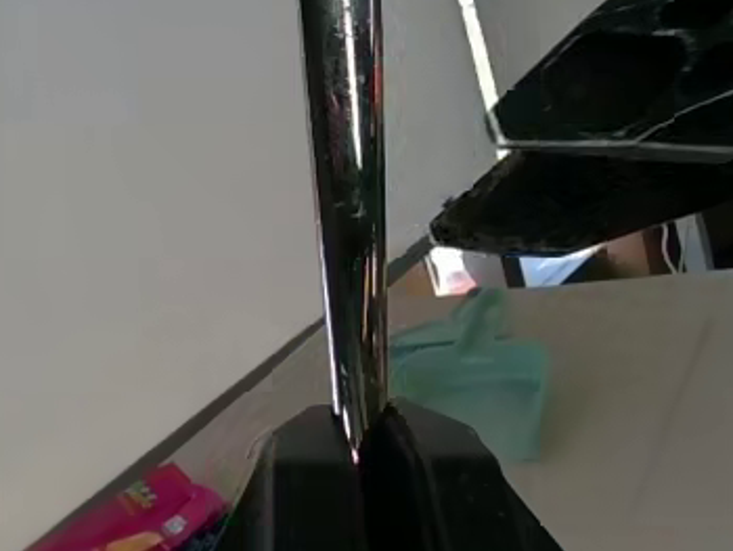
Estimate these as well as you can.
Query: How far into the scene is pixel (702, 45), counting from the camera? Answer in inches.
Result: ~4.0 in
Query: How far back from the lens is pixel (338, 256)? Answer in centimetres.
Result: ~9.2 cm
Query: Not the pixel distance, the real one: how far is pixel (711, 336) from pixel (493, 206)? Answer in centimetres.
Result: ~55.5 cm
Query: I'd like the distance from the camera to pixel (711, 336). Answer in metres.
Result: ~0.613 m
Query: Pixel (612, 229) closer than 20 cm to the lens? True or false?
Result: True
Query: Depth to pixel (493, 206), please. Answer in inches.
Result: ~4.3 in
